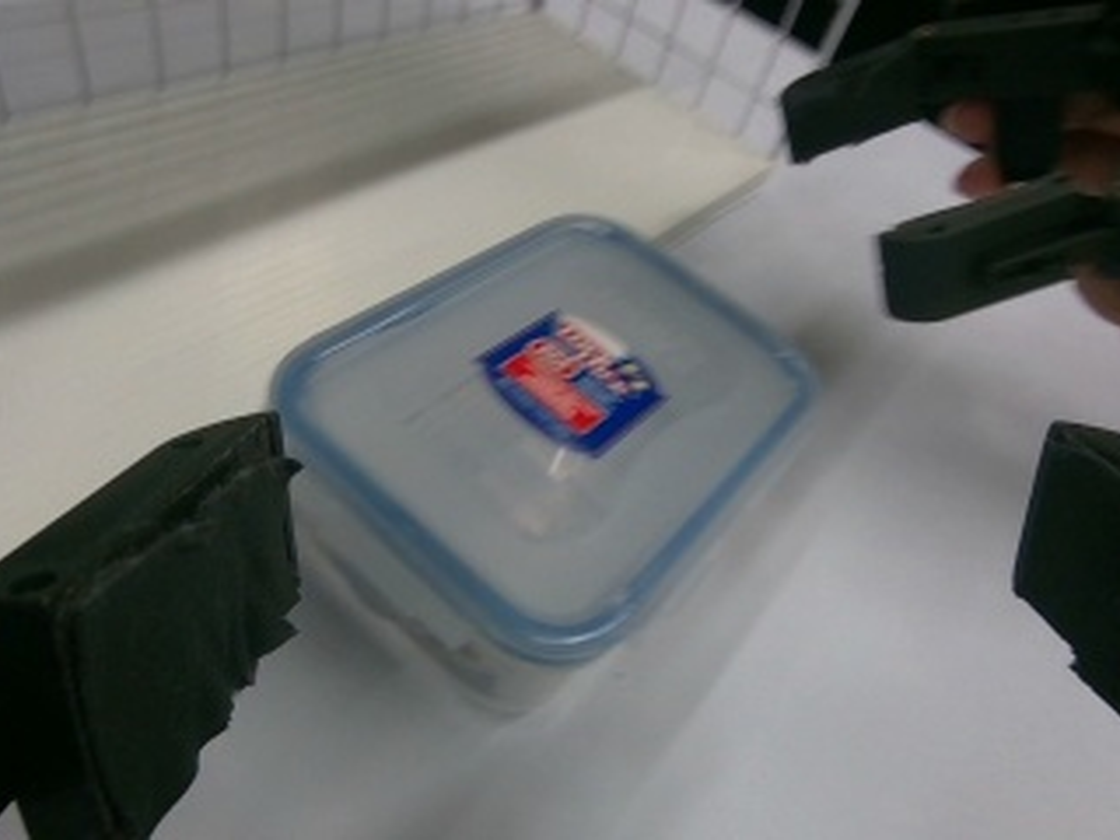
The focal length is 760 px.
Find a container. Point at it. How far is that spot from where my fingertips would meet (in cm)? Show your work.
Where the fingertips would meet: at (653, 463), depth ≈ 11.2 cm
Container: at (540, 414), depth ≈ 16.7 cm
Ahead = object depth − fingertip depth = 16.7 − 11.2 = 5.5 cm
Right of the fingertips ≈ -2.0 cm
Down from the fingertips ≈ -0.8 cm
Distance = √(ahead² + right² + down²) = √(5.5² + (-2.0)² + (-0.8)²) = 5.9 cm
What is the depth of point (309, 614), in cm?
17.7
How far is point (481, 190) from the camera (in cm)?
28.0
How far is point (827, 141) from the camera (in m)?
0.227
